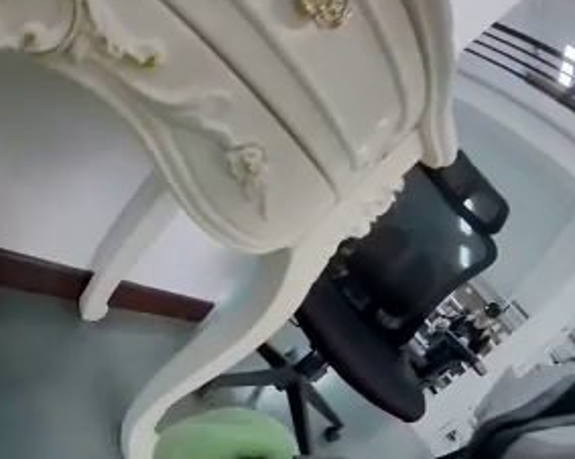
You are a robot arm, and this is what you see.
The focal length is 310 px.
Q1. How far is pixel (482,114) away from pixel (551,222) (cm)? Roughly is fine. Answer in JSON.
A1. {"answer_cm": 153}

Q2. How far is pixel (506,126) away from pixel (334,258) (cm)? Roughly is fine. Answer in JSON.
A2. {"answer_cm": 266}

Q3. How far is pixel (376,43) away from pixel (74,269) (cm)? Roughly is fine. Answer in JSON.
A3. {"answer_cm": 76}

